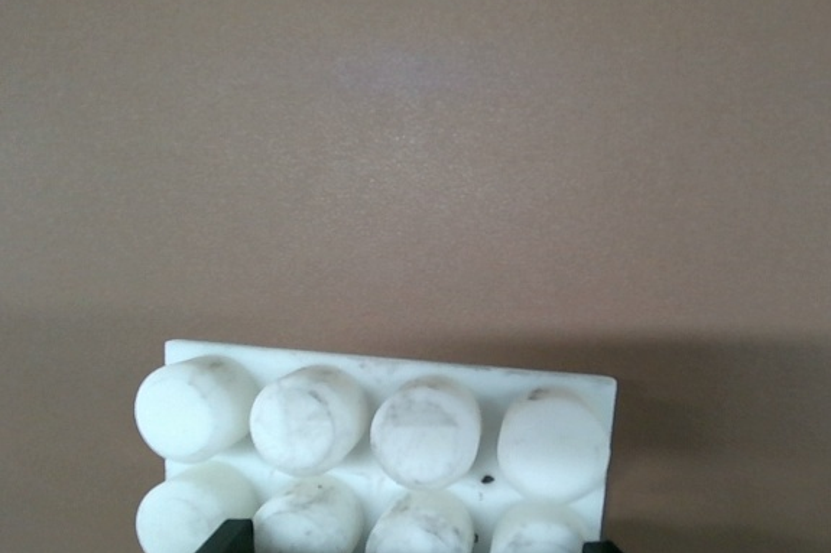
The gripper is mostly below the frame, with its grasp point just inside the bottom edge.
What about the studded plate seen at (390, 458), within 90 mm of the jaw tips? Yes.
